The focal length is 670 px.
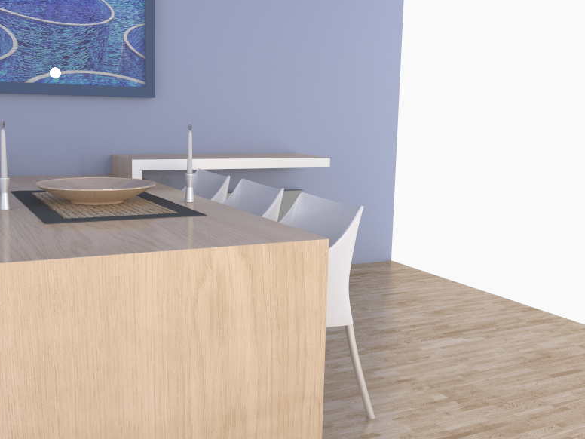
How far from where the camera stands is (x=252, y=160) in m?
4.04

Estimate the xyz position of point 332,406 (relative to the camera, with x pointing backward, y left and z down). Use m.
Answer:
(-2.59, -0.15, 0.72)

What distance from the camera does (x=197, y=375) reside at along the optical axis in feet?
6.51

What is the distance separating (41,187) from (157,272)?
1014 millimetres

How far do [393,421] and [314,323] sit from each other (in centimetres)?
60

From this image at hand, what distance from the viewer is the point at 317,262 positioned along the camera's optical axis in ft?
6.99

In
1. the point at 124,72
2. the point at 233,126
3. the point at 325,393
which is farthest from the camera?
the point at 233,126

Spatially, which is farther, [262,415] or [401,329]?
[401,329]

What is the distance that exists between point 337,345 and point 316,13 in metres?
2.43

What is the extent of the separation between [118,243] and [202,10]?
105 inches

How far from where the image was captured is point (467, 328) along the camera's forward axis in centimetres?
362

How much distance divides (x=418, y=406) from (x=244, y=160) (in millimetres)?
1922

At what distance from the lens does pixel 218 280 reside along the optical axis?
6.47ft

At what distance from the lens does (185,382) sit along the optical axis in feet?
6.46

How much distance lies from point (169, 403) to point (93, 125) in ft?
8.12

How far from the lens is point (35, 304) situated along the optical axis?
172cm

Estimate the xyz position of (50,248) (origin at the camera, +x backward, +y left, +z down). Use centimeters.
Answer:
(-186, 68, 8)

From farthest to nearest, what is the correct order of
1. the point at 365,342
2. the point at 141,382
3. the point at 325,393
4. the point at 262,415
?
the point at 365,342 → the point at 325,393 → the point at 262,415 → the point at 141,382

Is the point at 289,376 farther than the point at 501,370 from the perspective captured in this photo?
No

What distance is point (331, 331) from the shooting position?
3488mm

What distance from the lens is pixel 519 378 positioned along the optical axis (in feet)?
9.69

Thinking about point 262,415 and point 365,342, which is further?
point 365,342

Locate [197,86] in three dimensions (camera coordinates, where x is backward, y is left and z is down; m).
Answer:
(-4.28, 0.62, -0.86)
